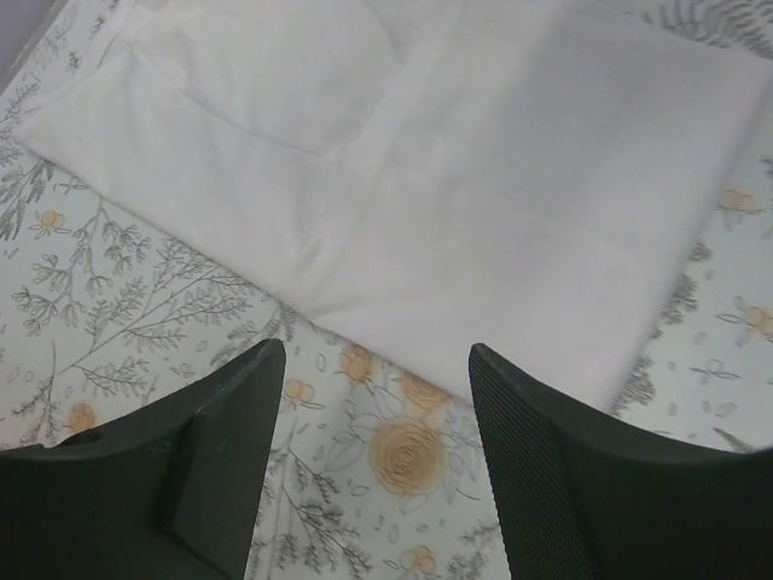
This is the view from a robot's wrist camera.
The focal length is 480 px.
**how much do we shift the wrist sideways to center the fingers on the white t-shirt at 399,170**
Right: 0.013 m

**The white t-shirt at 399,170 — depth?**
Approx. 0.272 m

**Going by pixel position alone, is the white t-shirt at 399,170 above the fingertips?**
Yes

